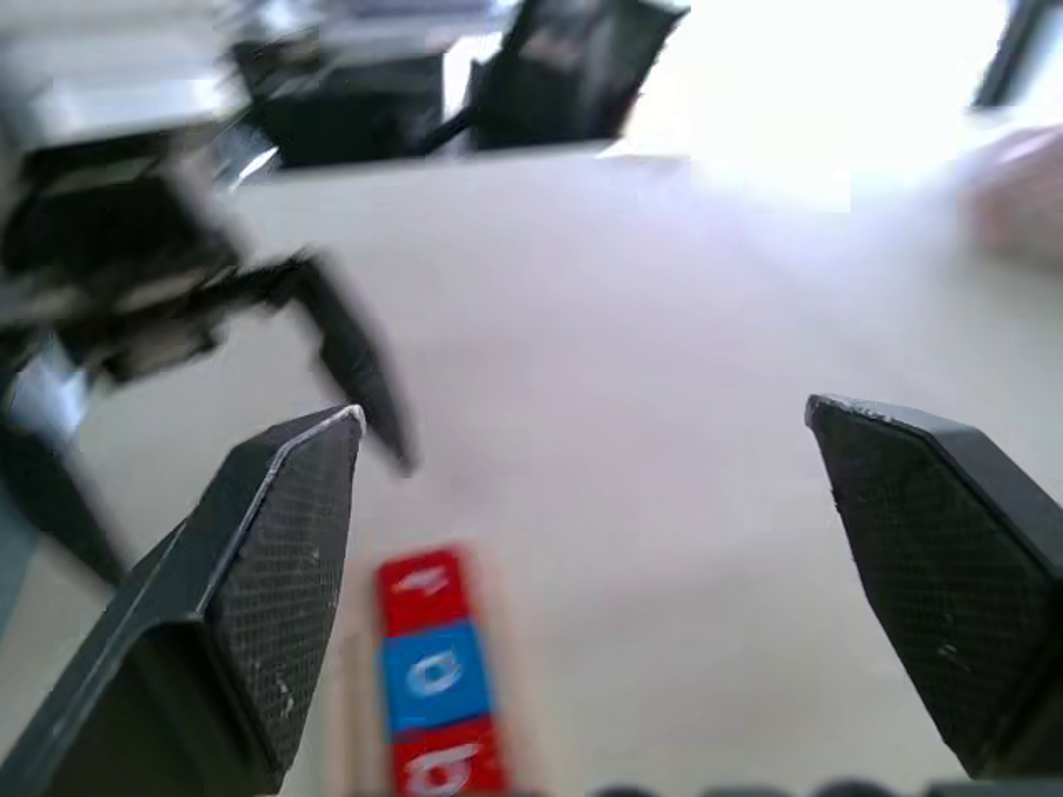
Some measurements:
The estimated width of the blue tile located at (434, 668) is 3.1 cm.
